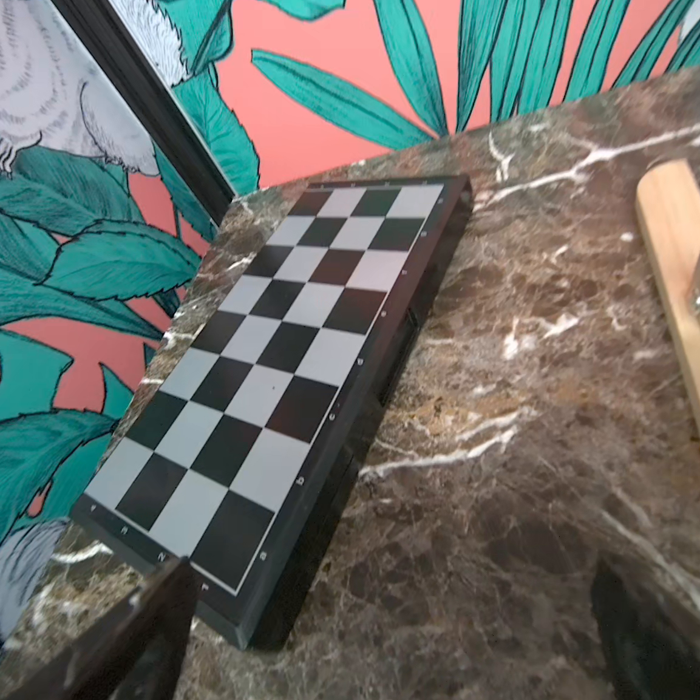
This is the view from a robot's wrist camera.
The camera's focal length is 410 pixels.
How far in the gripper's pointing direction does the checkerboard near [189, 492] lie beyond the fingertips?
90 millimetres
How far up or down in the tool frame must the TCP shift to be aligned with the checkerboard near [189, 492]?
Down: 68 millimetres
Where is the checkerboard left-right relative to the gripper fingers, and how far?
Left: 100 millimetres
